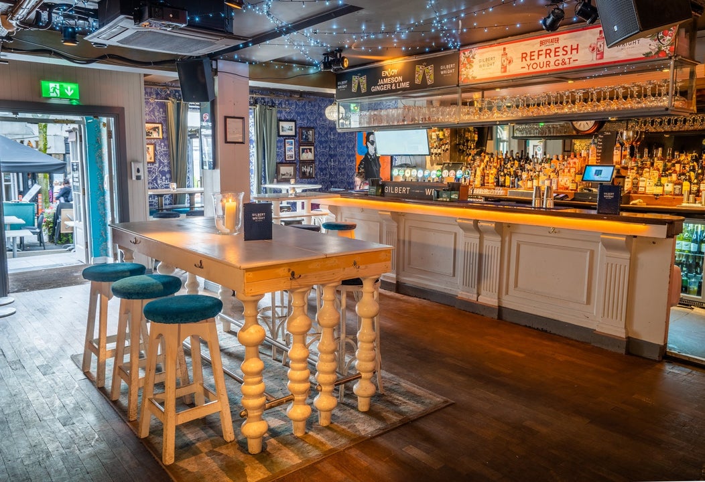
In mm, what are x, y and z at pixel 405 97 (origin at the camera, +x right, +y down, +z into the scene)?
(650, -1777, 6820)

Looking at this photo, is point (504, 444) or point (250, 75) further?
point (250, 75)

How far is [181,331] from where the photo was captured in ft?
9.34

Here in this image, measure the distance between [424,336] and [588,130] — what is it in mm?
4664

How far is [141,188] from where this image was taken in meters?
7.60

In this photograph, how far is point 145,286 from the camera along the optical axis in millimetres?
3184

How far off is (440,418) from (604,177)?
4949 millimetres

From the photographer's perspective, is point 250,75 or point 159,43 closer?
point 159,43

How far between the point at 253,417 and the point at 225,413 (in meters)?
0.22

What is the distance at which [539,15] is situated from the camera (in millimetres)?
5129

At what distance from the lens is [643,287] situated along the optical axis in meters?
4.26

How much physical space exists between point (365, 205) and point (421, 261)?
0.98 meters

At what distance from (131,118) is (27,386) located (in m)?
4.63

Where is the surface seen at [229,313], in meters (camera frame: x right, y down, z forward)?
(-1.12, 0.66, 5.01)

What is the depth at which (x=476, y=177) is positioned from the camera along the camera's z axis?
8.34m

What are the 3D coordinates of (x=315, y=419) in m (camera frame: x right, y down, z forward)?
(-0.22, 1.04, 3.22)

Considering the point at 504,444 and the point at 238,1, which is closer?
the point at 504,444

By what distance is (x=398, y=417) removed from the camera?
10.6 feet

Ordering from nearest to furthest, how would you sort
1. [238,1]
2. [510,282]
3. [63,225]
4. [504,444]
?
1. [504,444]
2. [238,1]
3. [510,282]
4. [63,225]

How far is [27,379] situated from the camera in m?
3.80

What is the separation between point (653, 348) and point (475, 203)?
2.01m

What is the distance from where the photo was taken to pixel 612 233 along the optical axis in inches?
168

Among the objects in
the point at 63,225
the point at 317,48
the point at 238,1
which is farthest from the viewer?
the point at 63,225
